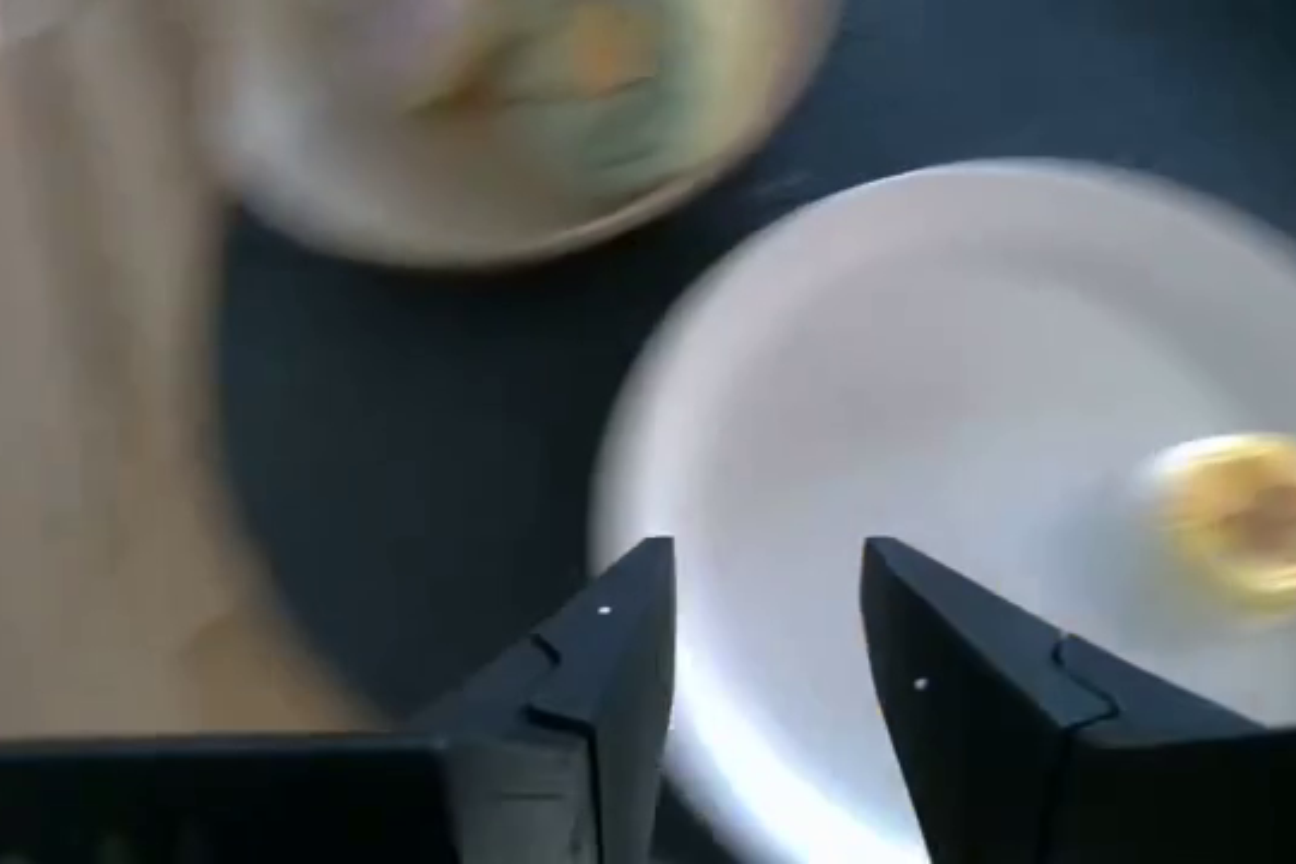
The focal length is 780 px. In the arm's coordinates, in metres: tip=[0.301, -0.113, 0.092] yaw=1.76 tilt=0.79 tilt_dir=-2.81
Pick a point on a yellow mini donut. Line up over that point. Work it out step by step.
Yellow mini donut: at (1261, 500)
Spot straight below the gripper: (805, 659)
Offset right in the picture ≈ 0.110 m
Offset up in the picture ≈ 0.033 m
Picture right, in the arm's axes = (cos(yaw), sin(yaw)) = (cos(1.76), sin(1.76)) = (-0.188, 0.982)
Picture up, in the arm's axes = (-sin(yaw), cos(yaw)) = (-0.982, -0.188)
Move = offset right * picture right + offset up * picture up = 0.110 * (-0.188, 0.982) + 0.033 * (-0.982, -0.188) = (-0.053, 0.102) m
New position = tip + move = (0.301, -0.113) + (-0.053, 0.102) = (0.248, -0.011) m
Distance to move = sqrt((-0.053)^2 + 0.102^2) = 0.115 m
Already lined up (within 0.02 m)? 0.115 >= 0.02, so no
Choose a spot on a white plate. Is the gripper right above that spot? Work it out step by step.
White plate: at (999, 322)
Spot straight below the gripper: (805, 659)
Offset right in the picture ≈ 0.061 m
Offset up in the picture ≈ 0.093 m
Picture right, in the arm's axes = (cos(yaw), sin(yaw)) = (cos(1.76), sin(1.76)) = (-0.188, 0.982)
Picture up, in the arm's axes = (-sin(yaw), cos(yaw)) = (-0.982, -0.188)
Move = offset right * picture right + offset up * picture up = 0.061 * (-0.188, 0.982) + 0.093 * (-0.982, -0.188) = (-0.103, 0.042) m
New position = tip + move = (0.301, -0.113) + (-0.103, 0.042) = (0.198, -0.071) m
Distance to move = sqrt((-0.103)^2 + 0.042^2) = 0.111 m
Lined up (within 0.02 m)? 0.111 >= 0.02, so no
